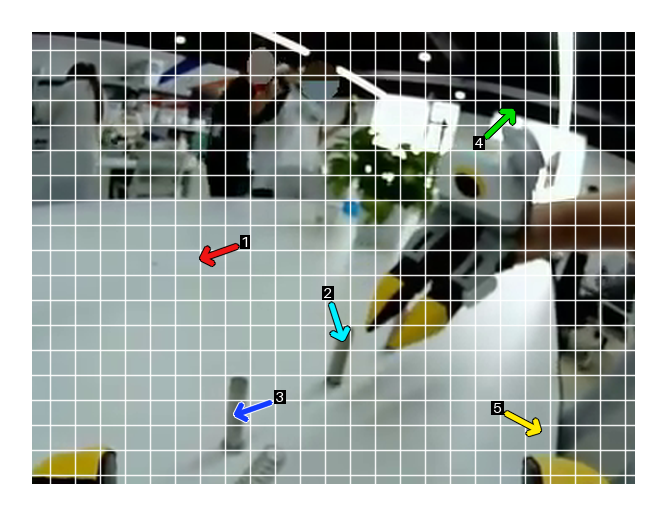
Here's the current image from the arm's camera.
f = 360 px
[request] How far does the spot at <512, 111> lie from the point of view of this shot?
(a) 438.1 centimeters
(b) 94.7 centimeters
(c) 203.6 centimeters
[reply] (a) 438.1 centimeters
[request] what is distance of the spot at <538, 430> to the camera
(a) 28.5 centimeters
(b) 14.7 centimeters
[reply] (a) 28.5 centimeters
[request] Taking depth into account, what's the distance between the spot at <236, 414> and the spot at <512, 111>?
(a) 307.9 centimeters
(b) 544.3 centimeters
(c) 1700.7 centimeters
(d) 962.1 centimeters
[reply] (b) 544.3 centimeters
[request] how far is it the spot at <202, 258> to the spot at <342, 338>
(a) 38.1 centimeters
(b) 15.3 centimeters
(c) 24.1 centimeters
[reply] (a) 38.1 centimeters
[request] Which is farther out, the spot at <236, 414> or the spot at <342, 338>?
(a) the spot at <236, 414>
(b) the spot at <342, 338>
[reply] (b) the spot at <342, 338>
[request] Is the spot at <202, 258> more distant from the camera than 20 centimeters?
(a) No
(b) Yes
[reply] (b) Yes
